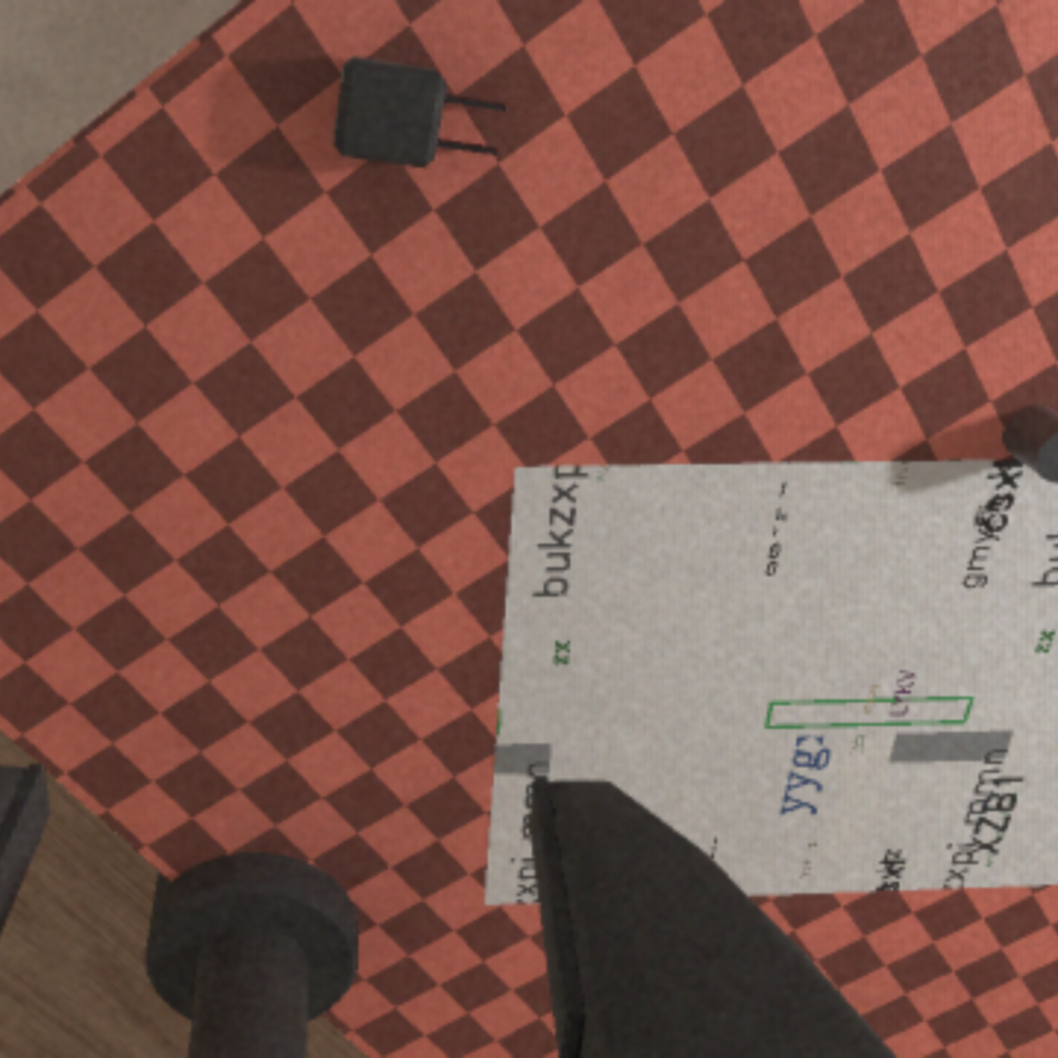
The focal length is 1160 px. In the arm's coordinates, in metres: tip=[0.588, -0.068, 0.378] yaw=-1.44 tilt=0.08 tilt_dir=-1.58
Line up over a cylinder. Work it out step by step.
Cylinder: pixel (1047, 442)
Spot straight below the gripper: (303, 185)
Gap right in the image ≈ 0.247 m
Gap up in the image ≈ -0.079 m
Image right, in the arm's axes = (cos(yaw), sin(yaw)) = (cos(-1.44), sin(-1.44)) = (0.130, -0.991)
Image up, in the arm's axes = (-sin(yaw), cos(yaw)) = (0.991, 0.130)
Move = gap right × image right + gap up × image up = 0.247 × (0.130, -0.991) + (-0.079) × (0.991, 0.130) = (-0.046, -0.255) m
Goal = tip + move = (0.588, -0.068) + (-0.046, -0.255) = (0.542, -0.323) m
Length of the move = √((-0.046)² + (-0.255)²) = 0.259 m
Lined up before moving (within 0.02 m)? 0.259 ≥ 0.02, so no
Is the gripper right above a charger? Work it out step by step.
Charger: pixel (395, 113)
Spot straight below the gripper: (303, 185)
Gap right in the image ≈ 0.026 m
Gap up in the image ≈ 0.024 m
Image right, in the arm's axes = (cos(yaw), sin(yaw)) = (cos(-1.44), sin(-1.44)) = (0.130, -0.991)
Image up, in the arm's axes = (-sin(yaw), cos(yaw)) = (0.991, 0.130)
Move = gap right × image right + gap up × image up = 0.026 × (0.130, -0.991) + 0.024 × (0.991, 0.130) = (0.027, -0.023) m
Goal = tip + move = (0.588, -0.068) + (0.027, -0.023) = (0.615, -0.091) m
Length of the move = √(0.027² + (-0.023)²) = 0.035 m
Lined up (within 0.02 m)? 0.035 ≥ 0.02, so no
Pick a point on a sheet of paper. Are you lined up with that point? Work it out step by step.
Sheet of paper: pixel (880, 659)
Spot straight below the gripper: (303, 185)
Gap right in the image ≈ 0.221 m
Gap up in the image ≈ -0.181 m
Image right, in the arm's axes = (cos(yaw), sin(yaw)) = (cos(-1.44), sin(-1.44)) = (0.130, -0.991)
Image up, in the arm's axes = (-sin(yaw), cos(yaw)) = (0.991, 0.130)
Move = gap right × image right + gap up × image up = 0.221 × (0.130, -0.991) + (-0.181) × (0.991, 0.130) = (-0.151, -0.243) m
Goal = tip + move = (0.588, -0.068) + (-0.151, -0.243) = (0.437, -0.311) m
Length of the move = √((-0.151)² + (-0.243)²) = 0.286 m
Lined up (within 0.02 m)? 0.286 ≥ 0.02, so no
